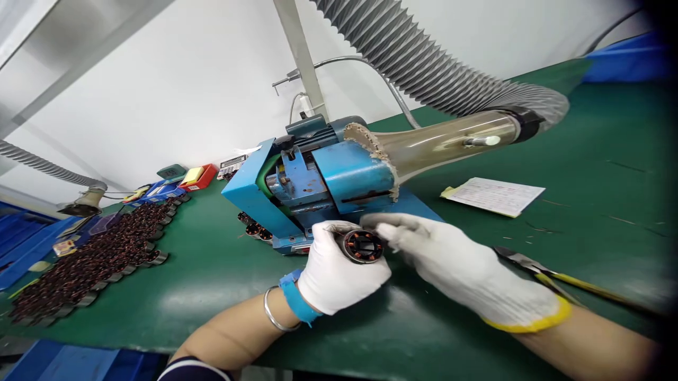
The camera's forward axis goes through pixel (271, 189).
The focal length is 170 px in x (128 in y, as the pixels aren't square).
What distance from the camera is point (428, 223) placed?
0.595 ft

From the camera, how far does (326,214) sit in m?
0.27

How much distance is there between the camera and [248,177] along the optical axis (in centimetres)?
22.6

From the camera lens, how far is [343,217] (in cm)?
26.9

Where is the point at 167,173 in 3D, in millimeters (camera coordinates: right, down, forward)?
(-599, -125, 961)

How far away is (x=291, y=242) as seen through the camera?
1.022ft

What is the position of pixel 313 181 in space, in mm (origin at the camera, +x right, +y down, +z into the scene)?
(61, -16, 244)

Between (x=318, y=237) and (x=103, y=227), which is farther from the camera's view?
(x=103, y=227)

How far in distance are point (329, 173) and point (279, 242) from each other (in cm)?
20.2

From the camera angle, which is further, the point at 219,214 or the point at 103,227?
the point at 103,227

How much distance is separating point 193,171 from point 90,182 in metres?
0.64

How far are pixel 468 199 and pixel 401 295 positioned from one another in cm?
26.5

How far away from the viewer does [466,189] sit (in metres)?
0.31

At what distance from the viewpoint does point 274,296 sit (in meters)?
0.21

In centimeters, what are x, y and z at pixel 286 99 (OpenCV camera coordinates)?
(5.8, -46.3, 64.6)

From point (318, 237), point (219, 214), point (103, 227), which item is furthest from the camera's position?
point (103, 227)

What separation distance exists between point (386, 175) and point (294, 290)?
0.698ft

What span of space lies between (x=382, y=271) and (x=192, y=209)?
70.9 centimetres

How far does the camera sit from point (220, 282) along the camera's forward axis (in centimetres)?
36.7

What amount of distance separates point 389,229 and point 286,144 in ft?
0.76

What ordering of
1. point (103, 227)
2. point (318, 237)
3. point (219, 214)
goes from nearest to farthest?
point (318, 237) < point (219, 214) < point (103, 227)

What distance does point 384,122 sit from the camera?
0.65 metres
